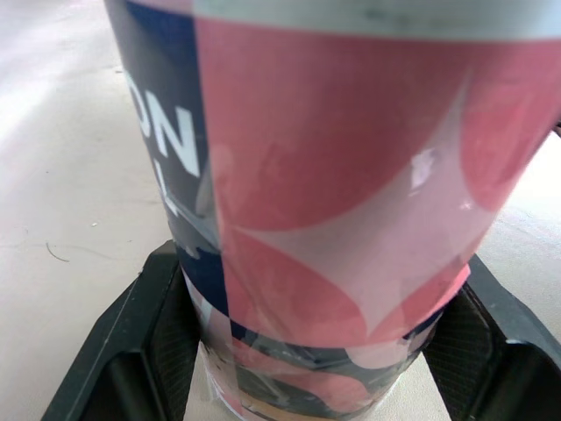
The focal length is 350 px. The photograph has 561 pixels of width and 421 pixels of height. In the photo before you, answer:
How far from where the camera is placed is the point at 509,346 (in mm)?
56

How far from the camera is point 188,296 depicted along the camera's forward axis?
0.233 feet

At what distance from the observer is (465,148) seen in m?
0.042

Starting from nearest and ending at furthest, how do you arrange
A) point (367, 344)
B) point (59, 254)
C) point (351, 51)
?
point (351, 51)
point (367, 344)
point (59, 254)

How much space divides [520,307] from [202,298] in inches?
2.24

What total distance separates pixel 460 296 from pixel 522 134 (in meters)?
0.033

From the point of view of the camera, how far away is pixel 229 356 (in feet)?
0.216

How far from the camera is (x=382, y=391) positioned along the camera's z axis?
0.072 m

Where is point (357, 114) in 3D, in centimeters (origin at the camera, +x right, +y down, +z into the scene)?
(0.8, -1.1, 3.8)

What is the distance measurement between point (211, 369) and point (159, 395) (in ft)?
0.066

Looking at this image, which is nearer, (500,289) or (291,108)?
(291,108)

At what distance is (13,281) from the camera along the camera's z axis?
4.30 inches

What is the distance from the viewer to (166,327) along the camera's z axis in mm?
63

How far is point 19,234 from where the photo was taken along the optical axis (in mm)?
121

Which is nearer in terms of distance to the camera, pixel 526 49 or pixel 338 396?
pixel 526 49

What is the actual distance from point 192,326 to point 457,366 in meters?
0.054

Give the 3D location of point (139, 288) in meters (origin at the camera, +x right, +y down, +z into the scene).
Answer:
(-0.027, 0.015, 0.065)

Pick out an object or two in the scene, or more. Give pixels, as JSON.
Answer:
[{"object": "tube", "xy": [333, 193]}]
